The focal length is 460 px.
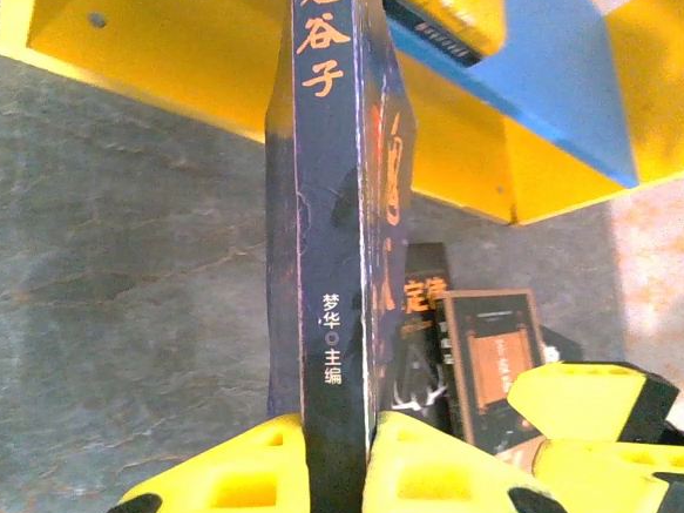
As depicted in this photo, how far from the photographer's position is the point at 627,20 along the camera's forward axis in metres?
0.480

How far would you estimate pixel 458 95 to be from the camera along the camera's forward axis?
1.689 feet

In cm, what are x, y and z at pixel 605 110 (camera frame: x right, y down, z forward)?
(24.4, -13.5, 42.6)

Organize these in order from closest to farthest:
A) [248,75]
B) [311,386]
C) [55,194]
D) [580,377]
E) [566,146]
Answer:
[311,386], [580,377], [55,194], [248,75], [566,146]

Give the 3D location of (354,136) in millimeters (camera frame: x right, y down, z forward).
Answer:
(2, -22, 86)

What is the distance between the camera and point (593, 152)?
15.05 inches

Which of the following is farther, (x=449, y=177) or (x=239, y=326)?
(x=449, y=177)

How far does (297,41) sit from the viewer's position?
0.092 m

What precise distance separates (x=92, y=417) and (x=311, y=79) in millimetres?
225

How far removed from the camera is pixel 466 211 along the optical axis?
502 mm

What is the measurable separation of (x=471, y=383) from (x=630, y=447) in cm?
24.1

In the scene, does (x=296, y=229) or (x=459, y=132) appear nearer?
(x=296, y=229)

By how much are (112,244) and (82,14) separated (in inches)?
5.38

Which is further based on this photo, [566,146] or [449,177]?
[449,177]

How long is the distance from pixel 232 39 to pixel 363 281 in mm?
313

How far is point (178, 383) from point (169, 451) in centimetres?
3.7

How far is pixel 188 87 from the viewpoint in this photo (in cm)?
30.7

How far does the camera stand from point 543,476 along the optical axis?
0.160 meters

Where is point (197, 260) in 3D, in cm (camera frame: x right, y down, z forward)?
(-9.2, 0.2, 29.3)

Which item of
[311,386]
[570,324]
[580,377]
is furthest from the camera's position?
[570,324]

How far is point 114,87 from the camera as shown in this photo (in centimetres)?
28.1

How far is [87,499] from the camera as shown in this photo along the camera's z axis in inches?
8.91

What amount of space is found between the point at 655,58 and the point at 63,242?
0.536 m
